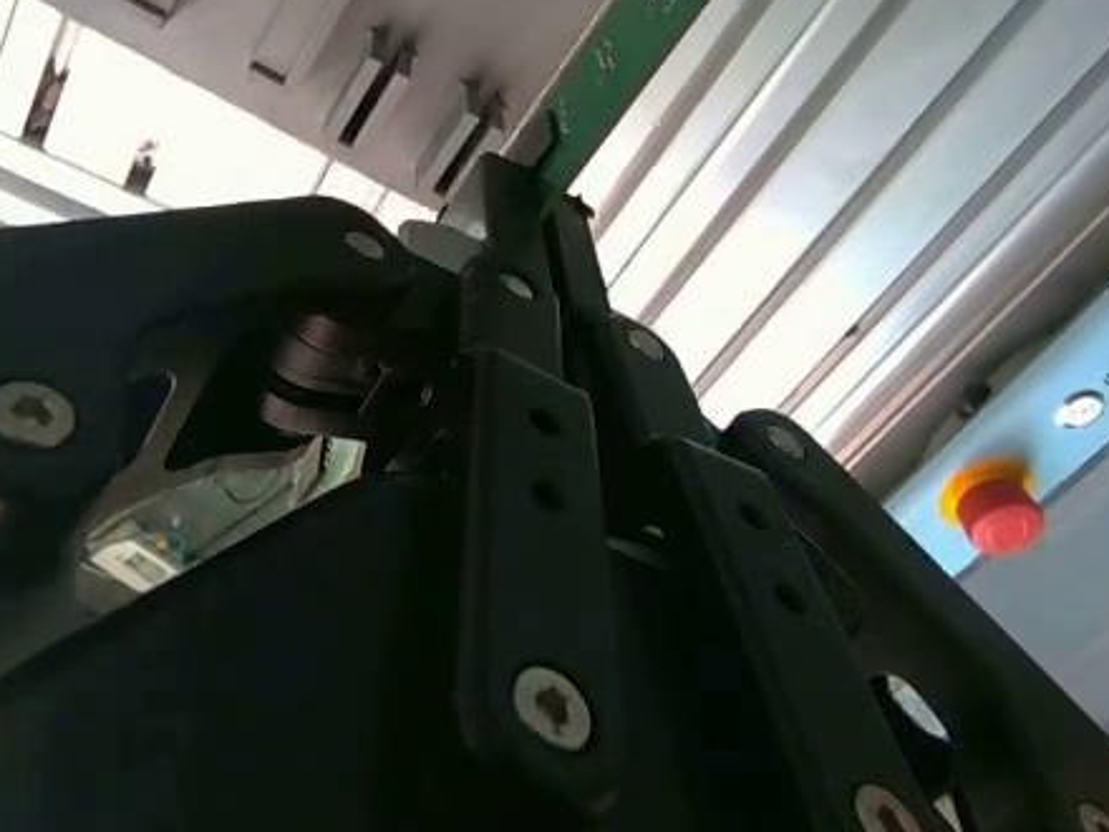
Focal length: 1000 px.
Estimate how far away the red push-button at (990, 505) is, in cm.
37.1
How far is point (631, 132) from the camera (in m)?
0.358
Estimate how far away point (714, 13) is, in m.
0.334
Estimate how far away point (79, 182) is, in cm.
37.0
